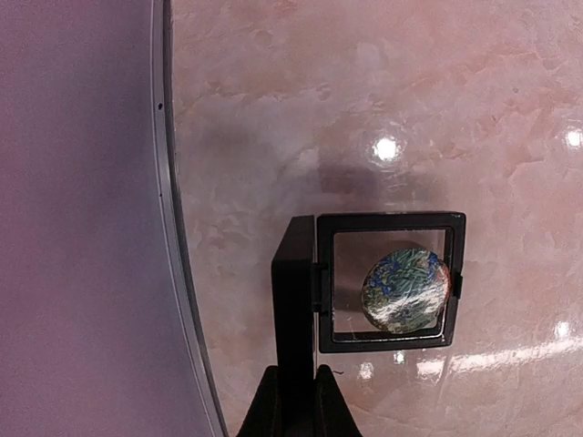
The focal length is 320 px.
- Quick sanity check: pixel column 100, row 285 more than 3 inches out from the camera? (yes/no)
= Yes
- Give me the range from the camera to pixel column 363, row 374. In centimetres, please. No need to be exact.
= 18
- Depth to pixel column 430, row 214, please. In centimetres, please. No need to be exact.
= 14
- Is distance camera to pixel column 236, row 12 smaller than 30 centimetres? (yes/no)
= Yes
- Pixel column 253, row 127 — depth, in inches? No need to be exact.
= 7
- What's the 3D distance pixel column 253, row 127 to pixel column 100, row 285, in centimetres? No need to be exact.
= 13
